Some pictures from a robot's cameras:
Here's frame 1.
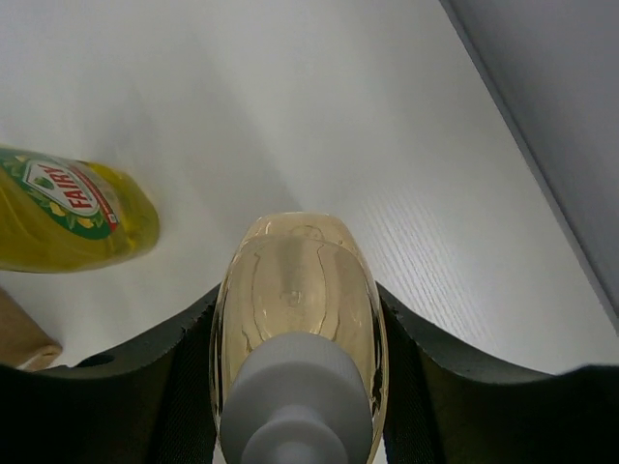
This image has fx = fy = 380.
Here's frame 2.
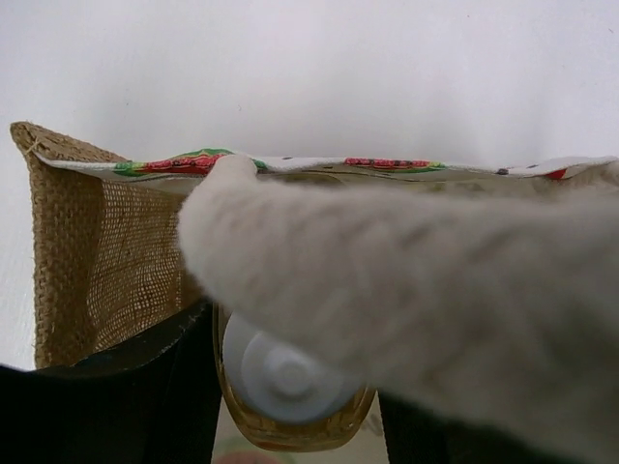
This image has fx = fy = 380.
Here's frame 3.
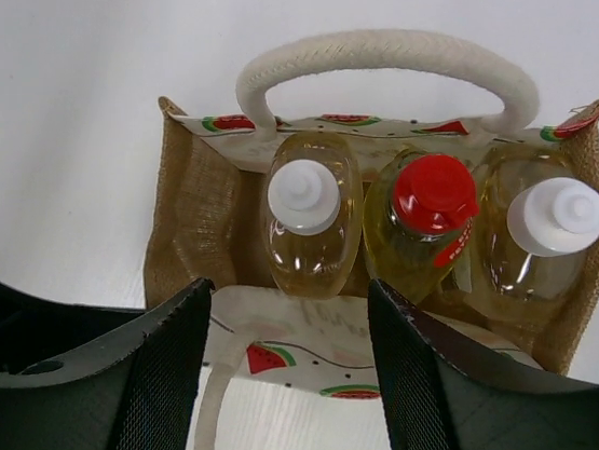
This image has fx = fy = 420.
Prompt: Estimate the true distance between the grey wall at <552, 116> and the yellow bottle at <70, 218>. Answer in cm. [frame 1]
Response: 34.9

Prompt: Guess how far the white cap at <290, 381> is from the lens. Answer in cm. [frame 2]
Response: 8.8

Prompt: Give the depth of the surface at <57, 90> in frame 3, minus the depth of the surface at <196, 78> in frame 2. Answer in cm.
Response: 15.2

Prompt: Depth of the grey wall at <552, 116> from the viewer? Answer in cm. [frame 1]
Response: 29.4

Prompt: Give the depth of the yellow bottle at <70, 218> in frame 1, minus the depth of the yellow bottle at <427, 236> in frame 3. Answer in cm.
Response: 5.2

